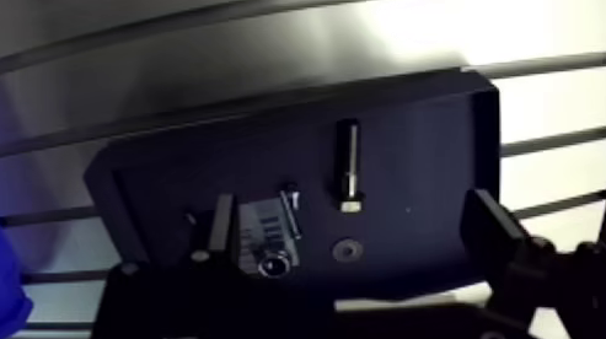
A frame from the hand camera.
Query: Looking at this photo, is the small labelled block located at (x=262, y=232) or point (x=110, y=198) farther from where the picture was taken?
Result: the small labelled block located at (x=262, y=232)
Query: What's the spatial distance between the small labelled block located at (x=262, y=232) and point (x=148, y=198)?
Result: approximately 6.8 cm
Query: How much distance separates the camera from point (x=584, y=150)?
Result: approximately 26.7 cm
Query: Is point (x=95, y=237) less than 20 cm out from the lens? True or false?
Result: false
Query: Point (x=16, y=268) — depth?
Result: approximately 27.5 cm
